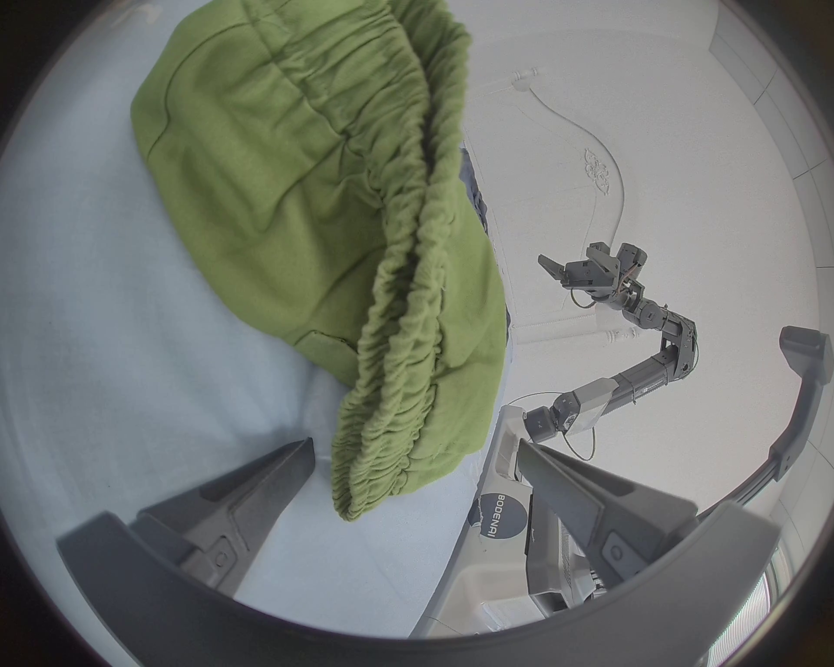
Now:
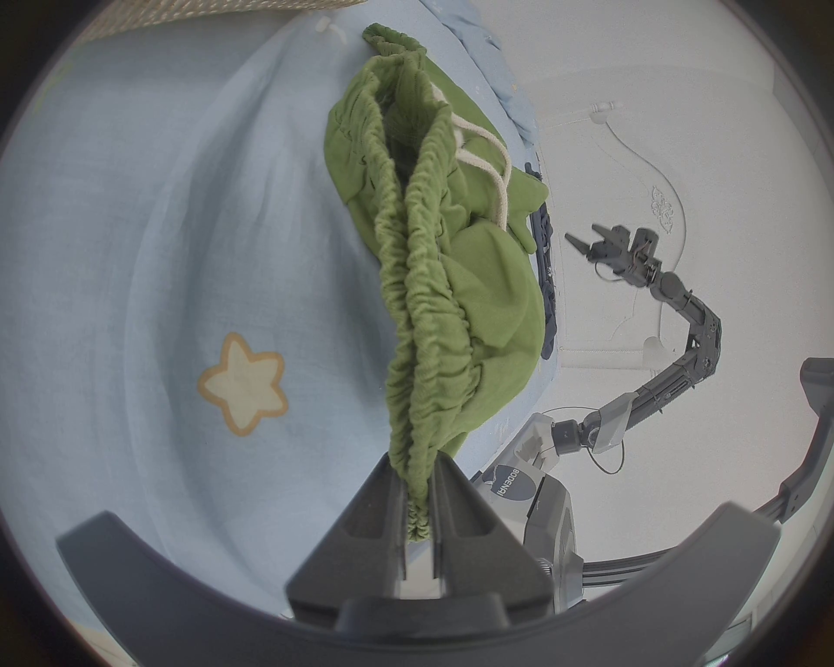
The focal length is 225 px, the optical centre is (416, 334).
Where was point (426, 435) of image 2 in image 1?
moved
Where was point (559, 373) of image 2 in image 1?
[516, 352]
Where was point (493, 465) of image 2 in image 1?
[476, 499]
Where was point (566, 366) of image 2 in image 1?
[521, 342]
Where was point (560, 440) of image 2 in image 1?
[536, 431]
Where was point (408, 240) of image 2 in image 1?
moved
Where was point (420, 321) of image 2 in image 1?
moved
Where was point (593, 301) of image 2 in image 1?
[538, 273]
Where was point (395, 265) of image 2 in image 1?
moved
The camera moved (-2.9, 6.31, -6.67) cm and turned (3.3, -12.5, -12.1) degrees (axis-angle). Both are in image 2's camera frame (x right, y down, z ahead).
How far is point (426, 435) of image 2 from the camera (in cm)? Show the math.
In image 1: it moved, so can't triangulate
Depth by eye ≈ 7.0 cm
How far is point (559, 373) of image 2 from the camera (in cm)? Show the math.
In image 1: (516, 352)
Lens distortion: too large to triangulate
Depth by eye ≈ 88.0 cm
